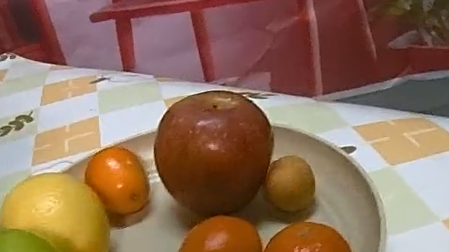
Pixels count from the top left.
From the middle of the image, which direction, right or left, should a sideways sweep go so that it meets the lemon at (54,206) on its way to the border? left
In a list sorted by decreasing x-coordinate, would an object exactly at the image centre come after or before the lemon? before
